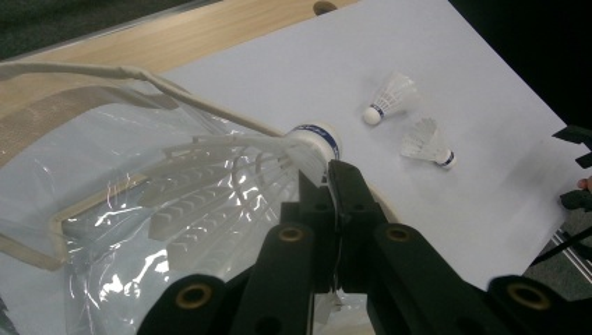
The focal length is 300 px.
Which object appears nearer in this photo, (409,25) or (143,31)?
(143,31)

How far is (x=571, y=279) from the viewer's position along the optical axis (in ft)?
4.218

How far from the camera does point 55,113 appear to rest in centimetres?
23.0

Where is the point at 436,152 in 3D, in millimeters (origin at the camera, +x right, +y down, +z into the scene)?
(194, -20, 420)

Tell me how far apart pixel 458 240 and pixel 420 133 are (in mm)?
158

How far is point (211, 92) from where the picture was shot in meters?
0.398

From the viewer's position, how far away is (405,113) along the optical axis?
18.54 inches

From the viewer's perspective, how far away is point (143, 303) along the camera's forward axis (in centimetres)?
30.1

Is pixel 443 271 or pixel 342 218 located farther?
pixel 342 218

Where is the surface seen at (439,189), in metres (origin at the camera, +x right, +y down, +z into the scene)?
(0.207, 0.031, 0.438)

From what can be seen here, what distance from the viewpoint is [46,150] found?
0.324 m

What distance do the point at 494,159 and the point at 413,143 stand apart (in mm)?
147

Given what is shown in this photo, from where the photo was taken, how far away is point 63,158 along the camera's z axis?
0.326 meters

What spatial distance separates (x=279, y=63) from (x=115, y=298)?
0.353 meters

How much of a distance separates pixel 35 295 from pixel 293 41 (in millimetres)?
436

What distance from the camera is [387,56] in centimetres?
50.3

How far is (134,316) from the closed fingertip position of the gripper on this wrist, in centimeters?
28.5

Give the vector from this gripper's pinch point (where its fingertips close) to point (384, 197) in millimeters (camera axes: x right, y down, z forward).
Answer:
(109, 33, 293)

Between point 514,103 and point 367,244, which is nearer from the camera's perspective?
point 367,244

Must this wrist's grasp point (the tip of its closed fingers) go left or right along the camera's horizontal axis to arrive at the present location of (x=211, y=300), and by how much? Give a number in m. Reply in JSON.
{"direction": "left", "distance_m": 0.025}

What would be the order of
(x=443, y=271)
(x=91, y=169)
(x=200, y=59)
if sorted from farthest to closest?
(x=200, y=59) > (x=91, y=169) > (x=443, y=271)

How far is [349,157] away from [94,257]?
0.319 meters

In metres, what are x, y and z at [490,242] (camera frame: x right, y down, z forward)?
(0.277, 0.106, 0.428)

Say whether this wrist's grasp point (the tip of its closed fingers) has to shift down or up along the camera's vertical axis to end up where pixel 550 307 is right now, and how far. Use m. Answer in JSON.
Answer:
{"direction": "down", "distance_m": 0.017}

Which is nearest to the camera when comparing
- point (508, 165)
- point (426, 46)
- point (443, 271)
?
point (443, 271)

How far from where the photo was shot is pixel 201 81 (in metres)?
0.400

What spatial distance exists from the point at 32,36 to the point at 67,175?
1090mm
